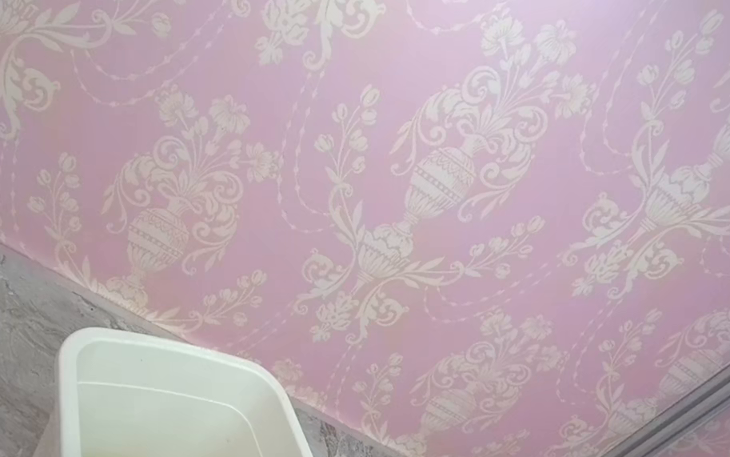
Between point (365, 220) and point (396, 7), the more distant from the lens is point (365, 220).
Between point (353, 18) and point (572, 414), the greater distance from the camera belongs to point (572, 414).
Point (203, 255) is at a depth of 0.740 m.
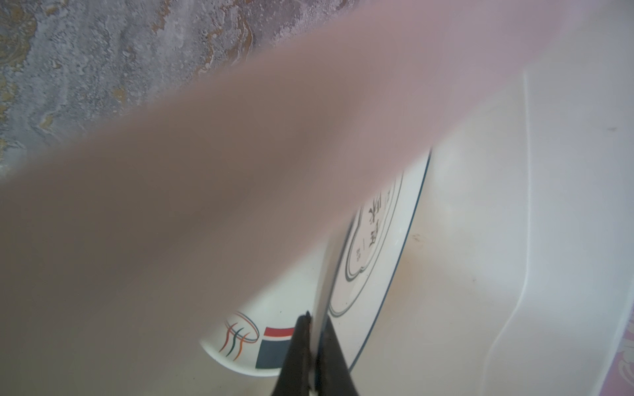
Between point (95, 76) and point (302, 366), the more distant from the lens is point (95, 76).
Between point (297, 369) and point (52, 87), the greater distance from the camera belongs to point (52, 87).
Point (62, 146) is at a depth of 0.135 m.
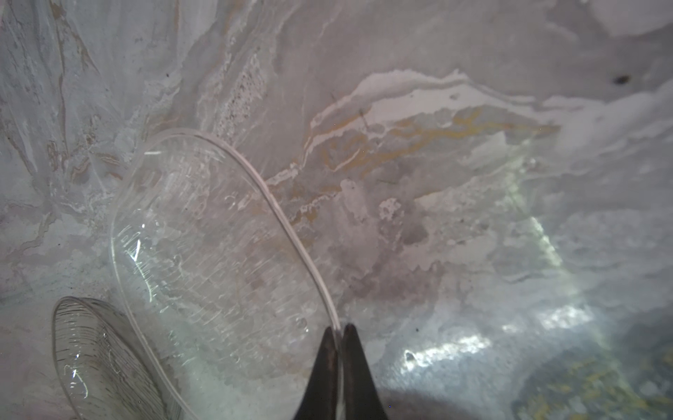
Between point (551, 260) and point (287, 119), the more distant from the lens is point (287, 119).
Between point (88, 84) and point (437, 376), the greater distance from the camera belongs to point (88, 84).
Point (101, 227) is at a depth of 0.177 m.
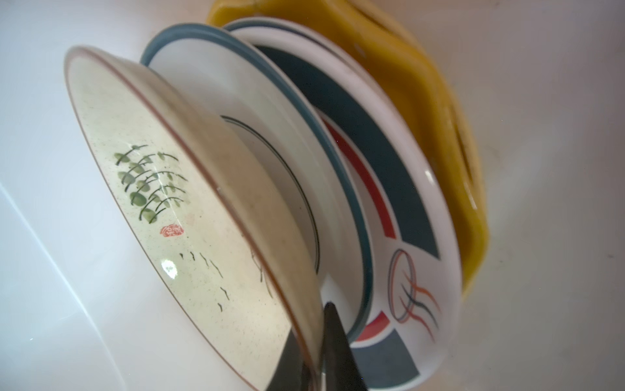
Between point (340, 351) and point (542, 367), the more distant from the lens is point (542, 367).
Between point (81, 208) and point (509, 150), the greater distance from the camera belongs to point (81, 208).
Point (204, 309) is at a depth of 0.169 m.
